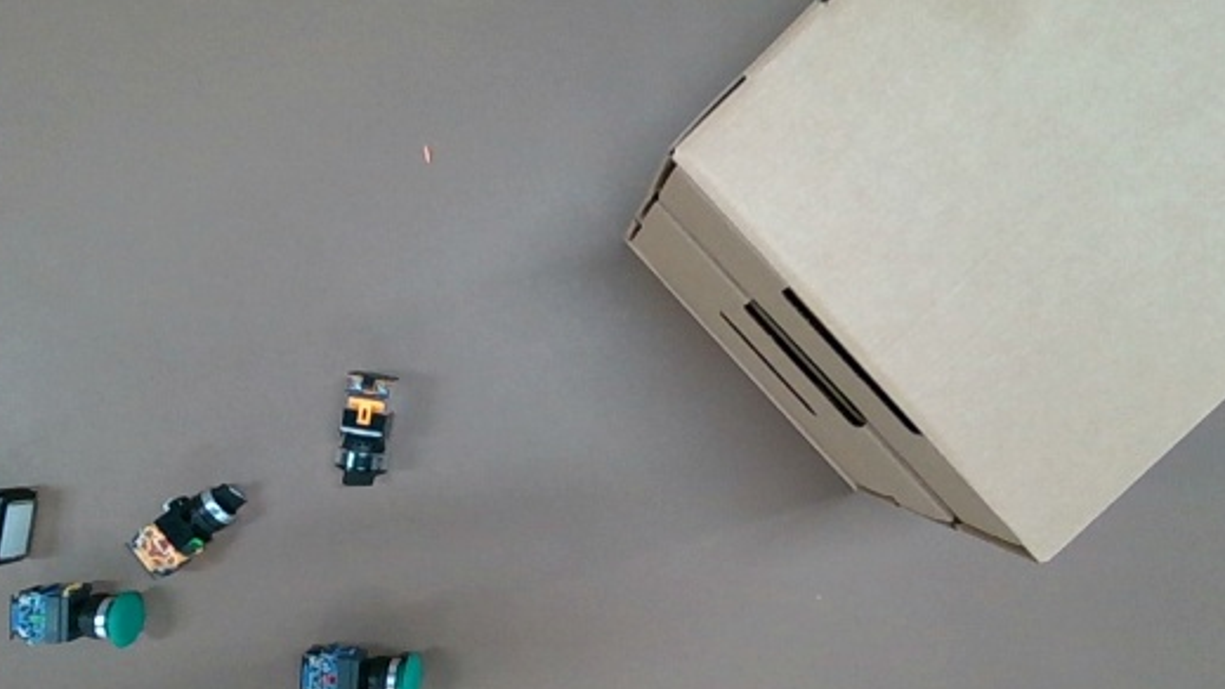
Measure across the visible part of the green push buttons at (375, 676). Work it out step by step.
Physical size ~ 8.2 cm
Edges: (300, 676), (421, 676)
Size in pixels = 421 - 300 = 121 px
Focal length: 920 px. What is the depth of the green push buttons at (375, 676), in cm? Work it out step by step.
Distance from the camera = focal length * physical size / size in pixels = 920 * 8.2 / 121 = 62.3 cm
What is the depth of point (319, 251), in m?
0.625
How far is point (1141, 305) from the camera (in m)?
0.389
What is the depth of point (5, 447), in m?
0.629
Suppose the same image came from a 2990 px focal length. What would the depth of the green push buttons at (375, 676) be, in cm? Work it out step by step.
Distance from the camera = focal length * physical size / size in pixels = 2990 * 8.2 / 121 = 202.6 cm
